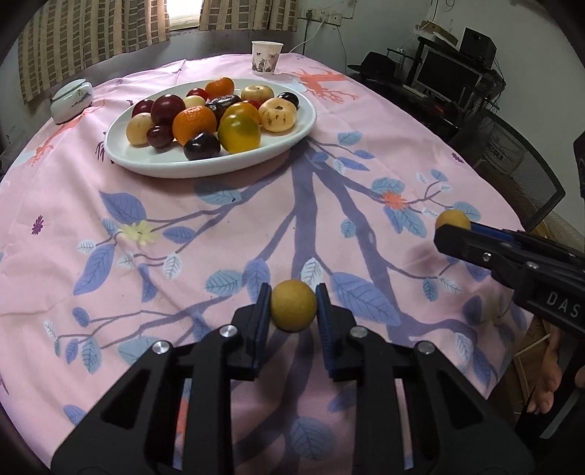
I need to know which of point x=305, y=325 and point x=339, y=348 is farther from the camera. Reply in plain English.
Between point x=305, y=325 and point x=339, y=348, the one lying at greater depth is point x=305, y=325.
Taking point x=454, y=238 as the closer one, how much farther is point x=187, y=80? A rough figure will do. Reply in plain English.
The extra depth of point x=187, y=80 over point x=454, y=238 is 27 centimeters.
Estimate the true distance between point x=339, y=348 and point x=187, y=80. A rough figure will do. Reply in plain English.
Straight-line distance, point x=339, y=348 to point x=187, y=80: 55 centimeters.
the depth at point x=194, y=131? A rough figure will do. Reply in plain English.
The photo places point x=194, y=131 at a depth of 18 centimeters.
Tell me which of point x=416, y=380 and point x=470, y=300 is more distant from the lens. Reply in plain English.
Of point x=416, y=380 and point x=470, y=300, the one with the larger depth is point x=470, y=300.
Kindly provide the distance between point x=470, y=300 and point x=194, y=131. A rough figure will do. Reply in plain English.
Point x=470, y=300 and point x=194, y=131 are 28 centimeters apart.
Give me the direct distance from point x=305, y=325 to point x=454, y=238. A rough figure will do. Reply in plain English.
Point x=454, y=238 lies at a distance from point x=305, y=325 of about 10 centimeters.
